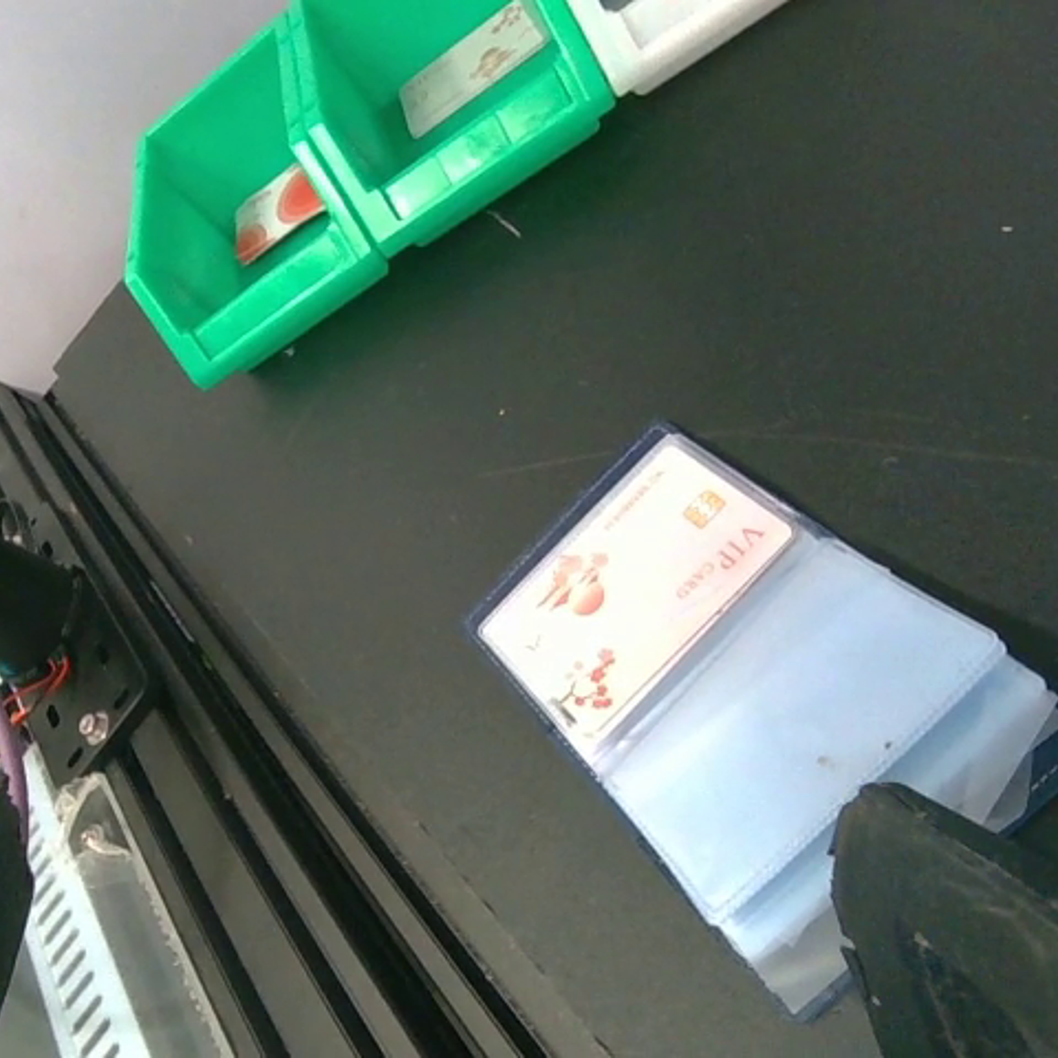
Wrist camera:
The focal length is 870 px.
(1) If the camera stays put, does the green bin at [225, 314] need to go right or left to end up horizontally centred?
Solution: right
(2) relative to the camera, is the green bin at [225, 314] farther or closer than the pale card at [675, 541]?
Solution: farther
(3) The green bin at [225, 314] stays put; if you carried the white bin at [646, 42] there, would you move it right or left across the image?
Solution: left
